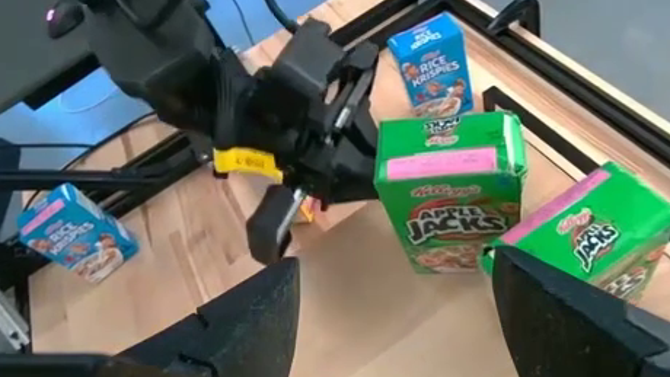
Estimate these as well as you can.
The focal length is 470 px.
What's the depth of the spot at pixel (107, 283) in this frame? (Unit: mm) 634 mm
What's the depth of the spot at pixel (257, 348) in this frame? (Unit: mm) 73 mm
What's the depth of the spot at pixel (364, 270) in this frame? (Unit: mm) 355 mm
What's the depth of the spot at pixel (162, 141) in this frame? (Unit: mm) 732 mm
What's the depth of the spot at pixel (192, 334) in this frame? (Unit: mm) 67 mm
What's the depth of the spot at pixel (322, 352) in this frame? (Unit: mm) 331 mm
